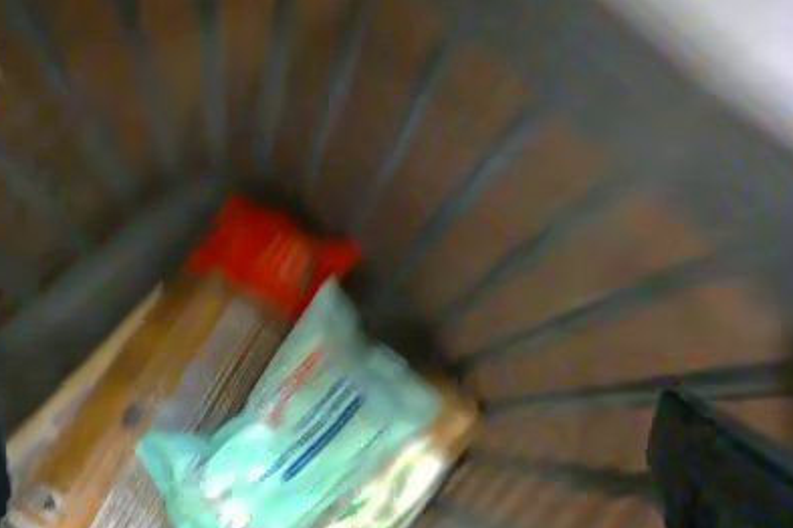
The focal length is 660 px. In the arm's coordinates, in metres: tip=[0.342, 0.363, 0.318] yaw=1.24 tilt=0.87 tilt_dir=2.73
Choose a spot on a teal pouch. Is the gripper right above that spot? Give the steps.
Teal pouch: pixel (269, 466)
Going straight down, the gripper lands at: (276, 468)
Error right in the picture: about -0.003 m
Error up in the picture: about 0.001 m
Picture right, in the arm's axes = (cos(yaw), sin(yaw)) = (cos(1.24), sin(1.24)) = (0.325, 0.946)
Picture up, in the arm's axes = (-sin(yaw), cos(yaw)) = (-0.946, 0.325)
Move = error right * picture right + error up * picture up = -0.003 * (0.325, 0.946) + 0.001 * (-0.946, 0.325) = (-0.002, -0.003) m
New position = tip + move = (0.342, 0.363) + (-0.002, -0.003) = (0.340, 0.360) m
Distance to move = sqrt((-0.002)^2 + (-0.003)^2) = 0.004 m
Lined up (within 0.02 m)? 0.004 < 0.02, so yes
